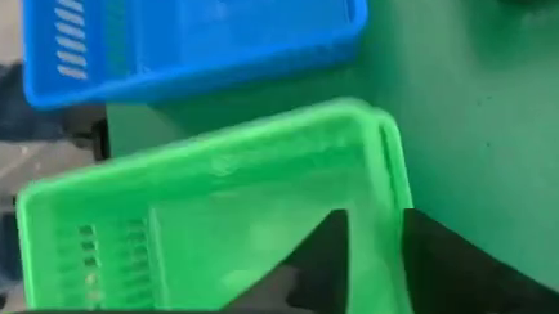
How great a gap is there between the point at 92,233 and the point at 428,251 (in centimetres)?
15.4

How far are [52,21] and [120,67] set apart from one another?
1.50 inches

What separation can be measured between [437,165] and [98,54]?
7.22 inches

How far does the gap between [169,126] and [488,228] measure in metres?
0.18

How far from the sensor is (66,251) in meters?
0.18

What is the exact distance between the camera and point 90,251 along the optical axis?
18.7cm

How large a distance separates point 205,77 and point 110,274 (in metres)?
0.10

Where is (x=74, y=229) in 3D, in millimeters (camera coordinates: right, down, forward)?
(-83, 30, 182)

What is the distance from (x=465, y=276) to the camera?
65 mm

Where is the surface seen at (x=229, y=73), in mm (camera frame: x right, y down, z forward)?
(-21, -36, 187)

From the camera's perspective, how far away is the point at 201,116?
9.30 inches

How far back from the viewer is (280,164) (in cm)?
16.3

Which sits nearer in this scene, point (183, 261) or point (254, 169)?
point (254, 169)

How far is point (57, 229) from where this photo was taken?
0.18 m

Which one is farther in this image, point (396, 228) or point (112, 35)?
point (112, 35)

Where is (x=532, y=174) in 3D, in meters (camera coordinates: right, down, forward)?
(0.108, 0.007, 0.165)

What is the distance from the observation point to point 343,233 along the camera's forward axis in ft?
0.29

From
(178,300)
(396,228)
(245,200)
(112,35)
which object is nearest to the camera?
(396,228)

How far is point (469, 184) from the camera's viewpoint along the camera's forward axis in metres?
0.18

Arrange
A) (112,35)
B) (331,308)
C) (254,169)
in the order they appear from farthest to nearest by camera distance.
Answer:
1. (112,35)
2. (254,169)
3. (331,308)

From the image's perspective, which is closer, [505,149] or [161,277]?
[505,149]

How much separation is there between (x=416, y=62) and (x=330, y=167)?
0.225ft

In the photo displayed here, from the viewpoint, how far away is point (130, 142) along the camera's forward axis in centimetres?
25.7
